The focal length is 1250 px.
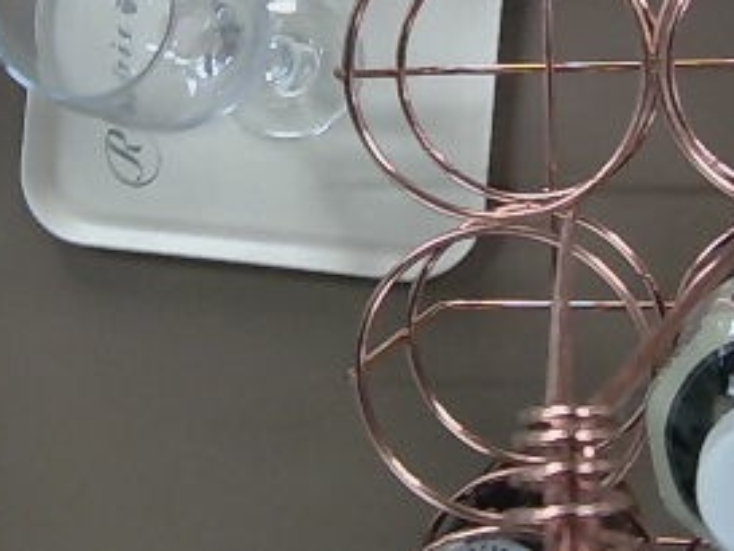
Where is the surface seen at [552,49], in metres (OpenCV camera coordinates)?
(0.082, -0.100, 0.542)

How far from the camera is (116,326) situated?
60.5 cm

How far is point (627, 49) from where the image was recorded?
533 millimetres

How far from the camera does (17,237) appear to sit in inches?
24.21

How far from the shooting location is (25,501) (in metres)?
0.623

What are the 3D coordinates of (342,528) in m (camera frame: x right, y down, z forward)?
(-0.010, 0.114, 0.583)

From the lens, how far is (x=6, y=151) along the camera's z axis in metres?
0.613

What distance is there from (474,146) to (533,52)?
0.049m

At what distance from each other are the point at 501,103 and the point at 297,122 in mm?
94

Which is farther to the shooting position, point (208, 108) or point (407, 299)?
point (407, 299)

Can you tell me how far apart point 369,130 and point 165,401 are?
0.160 meters

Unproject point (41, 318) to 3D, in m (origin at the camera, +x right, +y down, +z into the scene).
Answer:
(-0.153, 0.020, 0.614)

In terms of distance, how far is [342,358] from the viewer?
577 millimetres

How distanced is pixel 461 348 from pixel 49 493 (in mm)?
211

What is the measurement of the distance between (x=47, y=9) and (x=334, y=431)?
0.830 feet

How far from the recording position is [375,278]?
0.568 m

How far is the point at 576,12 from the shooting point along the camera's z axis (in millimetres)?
538

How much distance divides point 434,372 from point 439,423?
0.075 ft

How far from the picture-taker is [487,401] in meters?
0.561

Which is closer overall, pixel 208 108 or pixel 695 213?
pixel 208 108
